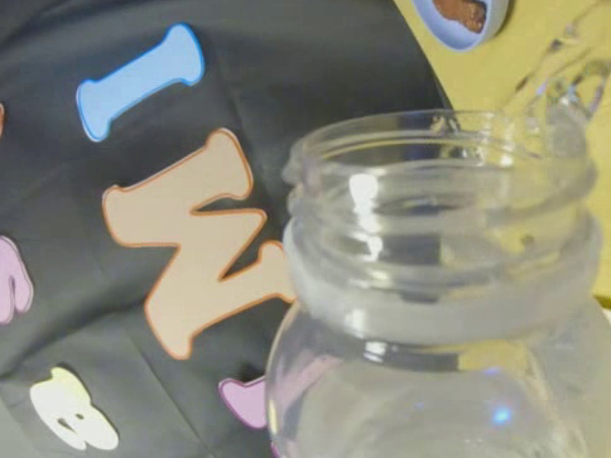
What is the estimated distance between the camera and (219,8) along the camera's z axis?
0.710 meters

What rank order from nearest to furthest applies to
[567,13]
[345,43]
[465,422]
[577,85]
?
[465,422] → [567,13] → [577,85] → [345,43]

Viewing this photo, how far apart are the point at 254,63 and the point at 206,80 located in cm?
9.6

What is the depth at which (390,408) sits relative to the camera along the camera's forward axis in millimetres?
69

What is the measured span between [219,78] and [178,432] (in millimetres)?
761

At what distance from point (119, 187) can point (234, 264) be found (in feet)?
0.980

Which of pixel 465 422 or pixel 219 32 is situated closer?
pixel 465 422

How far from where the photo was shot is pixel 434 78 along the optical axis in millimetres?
644

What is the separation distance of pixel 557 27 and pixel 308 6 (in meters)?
0.542

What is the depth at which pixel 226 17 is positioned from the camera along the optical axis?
70.8 cm

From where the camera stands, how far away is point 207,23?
717mm

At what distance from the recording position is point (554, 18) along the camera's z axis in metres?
0.256

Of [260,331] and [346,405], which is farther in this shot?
[260,331]

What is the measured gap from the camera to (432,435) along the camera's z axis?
2.56 inches

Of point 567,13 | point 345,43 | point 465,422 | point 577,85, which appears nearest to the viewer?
point 465,422

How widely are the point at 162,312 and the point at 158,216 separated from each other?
190 mm

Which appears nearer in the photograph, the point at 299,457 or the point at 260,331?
the point at 299,457

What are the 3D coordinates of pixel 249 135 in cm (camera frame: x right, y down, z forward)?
(-10.7, -18.4, 70.7)

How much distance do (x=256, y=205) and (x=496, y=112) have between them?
1.359 ft

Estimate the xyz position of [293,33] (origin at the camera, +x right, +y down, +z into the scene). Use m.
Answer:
(-0.056, -0.408, 0.687)

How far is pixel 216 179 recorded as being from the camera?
709 mm

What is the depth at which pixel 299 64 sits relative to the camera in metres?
0.690

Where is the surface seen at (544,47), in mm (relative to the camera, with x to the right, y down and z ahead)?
(190, -197, 292)
